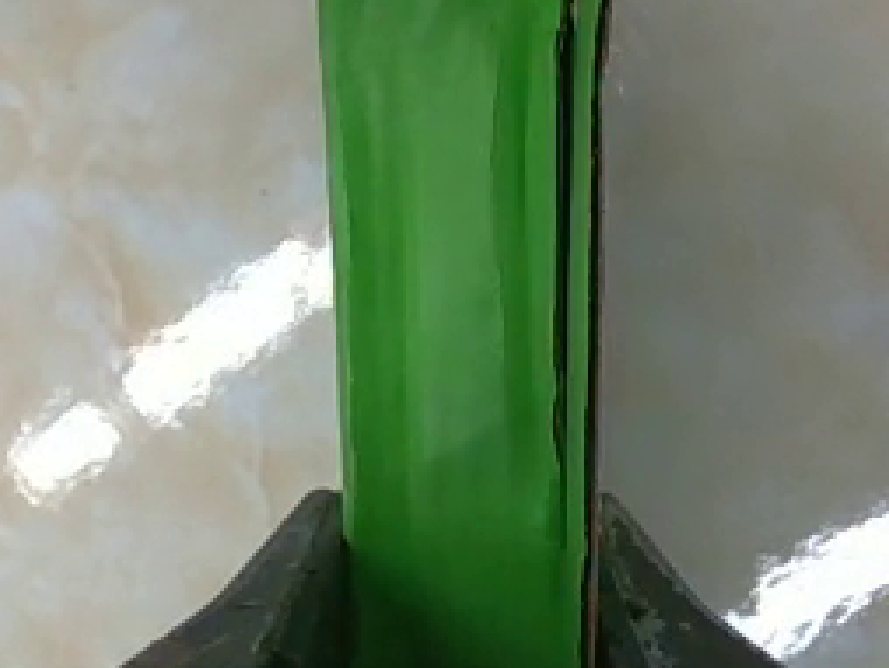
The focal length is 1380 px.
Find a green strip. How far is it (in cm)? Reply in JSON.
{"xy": [460, 43], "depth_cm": 11.7}
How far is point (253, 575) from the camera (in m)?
0.116
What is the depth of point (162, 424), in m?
0.216
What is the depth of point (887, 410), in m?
0.206
